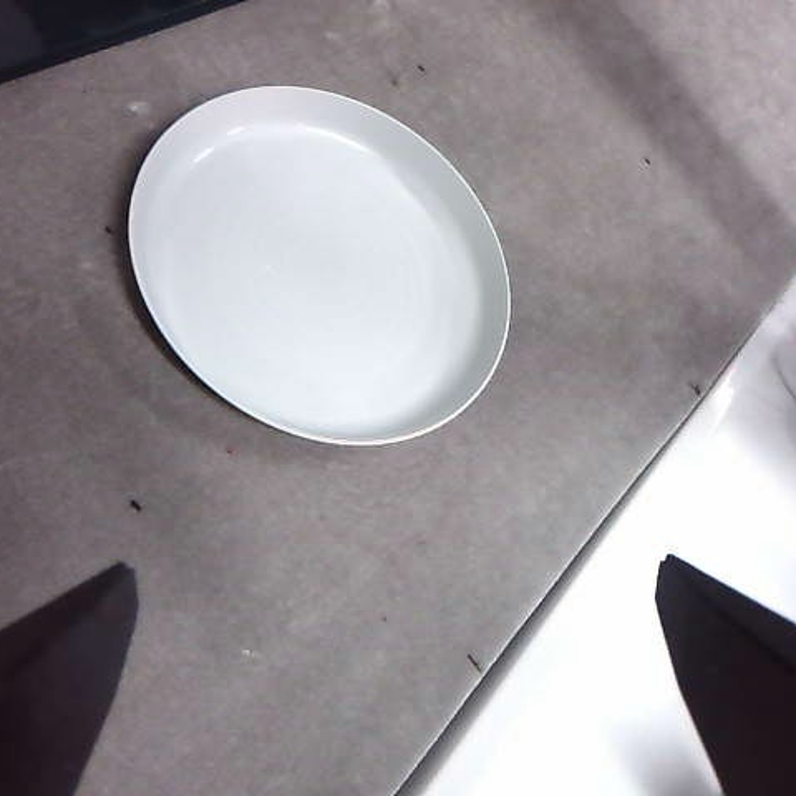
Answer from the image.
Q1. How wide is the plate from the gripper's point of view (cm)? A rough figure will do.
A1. 19

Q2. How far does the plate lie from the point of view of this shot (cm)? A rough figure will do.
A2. 36

